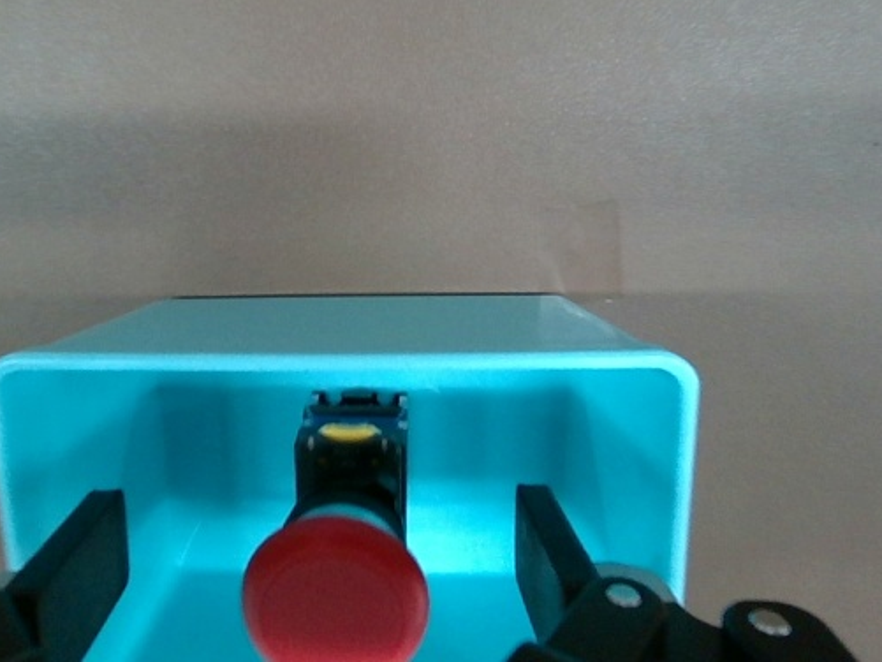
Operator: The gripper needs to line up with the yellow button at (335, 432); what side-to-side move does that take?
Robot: 0.3 cm right.
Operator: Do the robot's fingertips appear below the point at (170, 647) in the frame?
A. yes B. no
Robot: B.
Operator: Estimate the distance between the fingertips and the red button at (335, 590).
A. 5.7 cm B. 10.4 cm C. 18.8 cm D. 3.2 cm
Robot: D.
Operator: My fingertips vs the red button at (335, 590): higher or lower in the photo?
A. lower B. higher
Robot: B.
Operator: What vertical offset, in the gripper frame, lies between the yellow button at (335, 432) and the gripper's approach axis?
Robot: 1.9 cm up.
